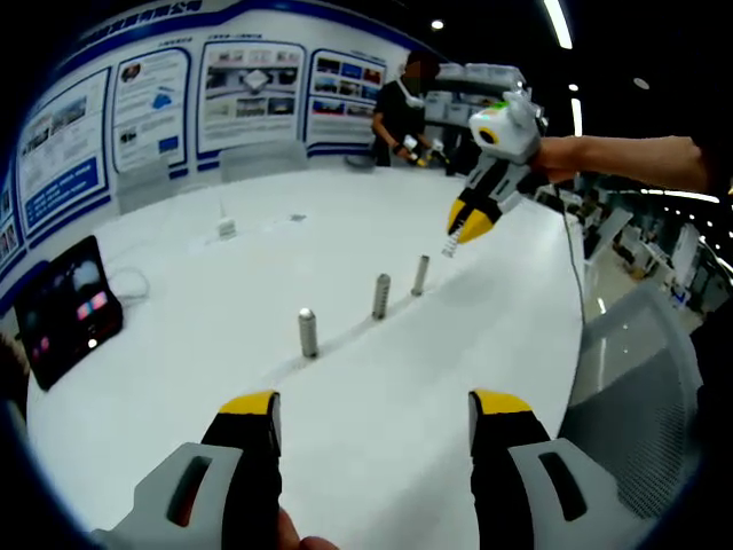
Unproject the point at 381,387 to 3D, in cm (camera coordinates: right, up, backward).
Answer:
(1.1, -10.0, -21.2)

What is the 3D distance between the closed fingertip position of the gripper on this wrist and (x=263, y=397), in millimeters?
57

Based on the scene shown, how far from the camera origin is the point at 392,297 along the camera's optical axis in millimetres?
327

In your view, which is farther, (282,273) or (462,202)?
(282,273)

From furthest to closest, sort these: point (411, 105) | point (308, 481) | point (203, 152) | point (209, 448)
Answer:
point (203, 152)
point (411, 105)
point (308, 481)
point (209, 448)

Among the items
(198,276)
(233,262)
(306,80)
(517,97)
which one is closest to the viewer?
(517,97)

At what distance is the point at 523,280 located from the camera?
40.8cm

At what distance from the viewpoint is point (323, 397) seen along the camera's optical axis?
0.645 ft

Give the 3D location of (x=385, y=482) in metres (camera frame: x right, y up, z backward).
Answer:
(0.011, -0.152, -0.136)

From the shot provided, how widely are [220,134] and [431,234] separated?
1963 millimetres

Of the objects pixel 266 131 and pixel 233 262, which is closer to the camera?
pixel 233 262

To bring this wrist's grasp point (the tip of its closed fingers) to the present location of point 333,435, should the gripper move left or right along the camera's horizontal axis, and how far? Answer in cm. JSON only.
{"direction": "left", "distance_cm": 3.3}

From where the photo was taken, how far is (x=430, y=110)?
2326mm

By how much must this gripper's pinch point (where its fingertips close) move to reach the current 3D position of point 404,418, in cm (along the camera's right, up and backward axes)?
(2.6, -6.1, -7.0)

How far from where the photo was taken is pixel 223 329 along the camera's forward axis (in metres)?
0.241

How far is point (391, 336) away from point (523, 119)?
28.8 cm

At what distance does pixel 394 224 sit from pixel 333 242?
0.178 metres

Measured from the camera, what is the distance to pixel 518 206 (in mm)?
1028

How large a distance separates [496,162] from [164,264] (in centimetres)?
55.8

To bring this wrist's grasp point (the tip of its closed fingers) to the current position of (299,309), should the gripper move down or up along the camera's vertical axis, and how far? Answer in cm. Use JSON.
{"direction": "up", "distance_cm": 2.3}

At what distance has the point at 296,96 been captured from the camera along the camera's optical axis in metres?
1.658

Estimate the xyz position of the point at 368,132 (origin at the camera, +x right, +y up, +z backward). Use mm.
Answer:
(-24, 1688, -2397)

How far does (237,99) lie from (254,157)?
119.4cm

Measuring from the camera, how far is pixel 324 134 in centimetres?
209.0

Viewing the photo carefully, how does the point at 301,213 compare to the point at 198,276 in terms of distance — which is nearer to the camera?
the point at 198,276

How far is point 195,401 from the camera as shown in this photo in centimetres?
16.2

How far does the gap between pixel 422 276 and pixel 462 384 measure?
15.1cm
